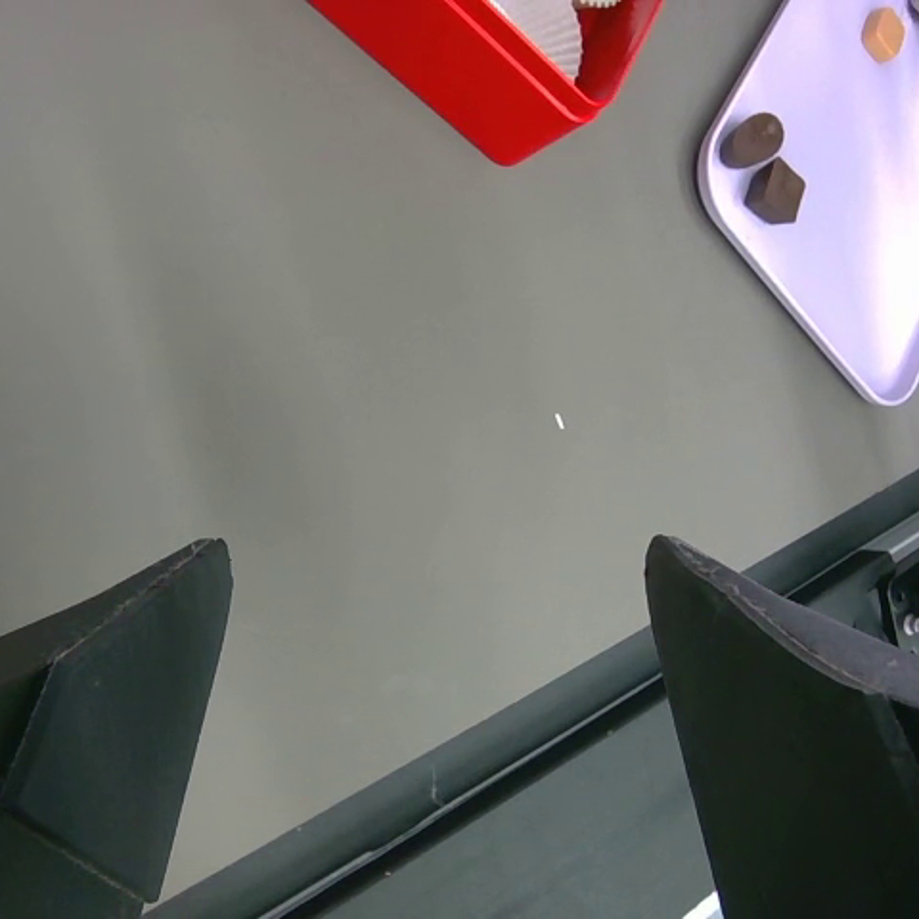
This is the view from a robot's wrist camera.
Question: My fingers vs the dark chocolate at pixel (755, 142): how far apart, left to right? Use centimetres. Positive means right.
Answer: +16.7

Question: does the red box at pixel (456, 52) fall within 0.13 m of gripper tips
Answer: No.

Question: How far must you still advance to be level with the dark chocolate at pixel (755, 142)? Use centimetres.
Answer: 30.1

